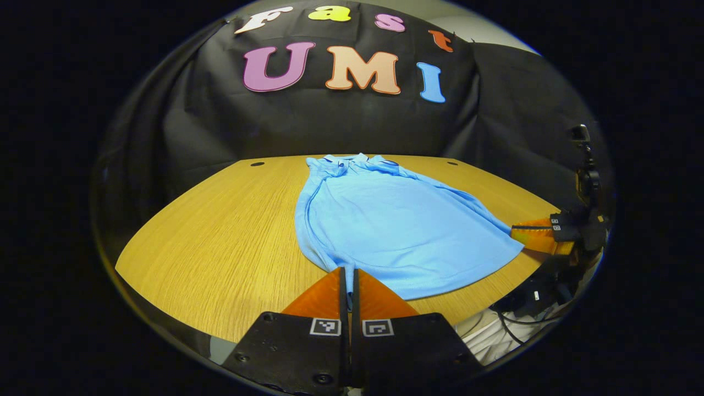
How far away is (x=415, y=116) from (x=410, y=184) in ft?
1.764

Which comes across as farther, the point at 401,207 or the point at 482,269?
the point at 401,207

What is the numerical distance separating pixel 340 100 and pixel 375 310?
749 millimetres

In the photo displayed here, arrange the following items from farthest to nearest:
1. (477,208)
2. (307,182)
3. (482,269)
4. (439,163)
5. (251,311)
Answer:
(439,163)
(307,182)
(477,208)
(482,269)
(251,311)

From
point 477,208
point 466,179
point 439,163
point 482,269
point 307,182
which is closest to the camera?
point 482,269

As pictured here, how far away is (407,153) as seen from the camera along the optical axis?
77.5cm

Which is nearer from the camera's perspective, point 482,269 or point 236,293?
point 236,293

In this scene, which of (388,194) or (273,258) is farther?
(388,194)

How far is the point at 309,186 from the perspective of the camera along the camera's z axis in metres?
0.343

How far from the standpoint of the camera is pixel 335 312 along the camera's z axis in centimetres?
8.2

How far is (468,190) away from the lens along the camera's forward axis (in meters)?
0.367

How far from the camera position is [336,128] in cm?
65.9

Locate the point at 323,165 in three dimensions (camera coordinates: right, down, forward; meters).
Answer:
(-0.081, -0.123, 0.490)

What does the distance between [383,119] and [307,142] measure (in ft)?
1.125

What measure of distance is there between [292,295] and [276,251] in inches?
2.67

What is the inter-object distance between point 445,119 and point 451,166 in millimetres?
348

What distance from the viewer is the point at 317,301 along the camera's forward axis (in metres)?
0.093

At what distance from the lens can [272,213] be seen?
0.837 feet

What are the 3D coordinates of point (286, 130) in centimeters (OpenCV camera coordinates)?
(-26.3, -33.3, 61.6)

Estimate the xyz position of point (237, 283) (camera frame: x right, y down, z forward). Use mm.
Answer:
(-110, 88, 127)

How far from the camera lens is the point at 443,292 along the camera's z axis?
0.130m

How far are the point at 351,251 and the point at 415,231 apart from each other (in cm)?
9.4

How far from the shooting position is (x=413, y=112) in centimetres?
67.6
